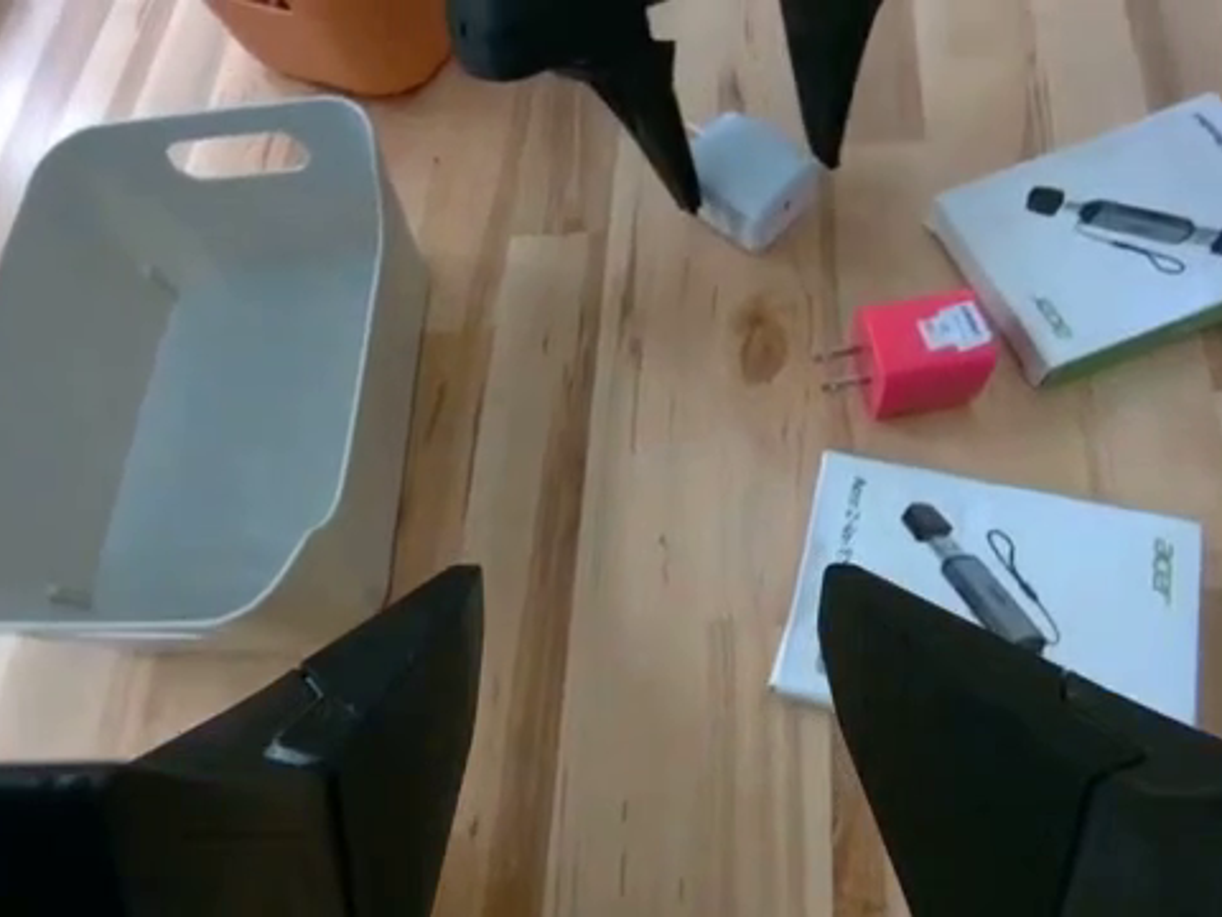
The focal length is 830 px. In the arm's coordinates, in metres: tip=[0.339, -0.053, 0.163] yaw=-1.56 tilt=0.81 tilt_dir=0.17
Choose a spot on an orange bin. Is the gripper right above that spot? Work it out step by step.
Orange bin: pixel (360, 47)
Where the gripper would land: (720, 759)
Gap right in the image ≈ -0.142 m
Gap up in the image ≈ 0.311 m
Image right, in the arm's axes = (cos(yaw), sin(yaw)) = (cos(-1.56), sin(-1.56)) = (0.011, -1.000)
Image up, in the arm's axes = (-sin(yaw), cos(yaw)) = (1.000, 0.011)
Move = gap right × image right + gap up × image up = -0.142 × (0.011, -1.000) + 0.311 × (1.000, 0.011) = (0.309, 0.145) m
Target = tip + move = (0.339, -0.053) + (0.309, 0.145) = (0.648, 0.092) m
Length of the move = √(0.309² + 0.145²) = 0.341 m
Lined up (within 0.02 m)? 0.341 ≥ 0.02, so no
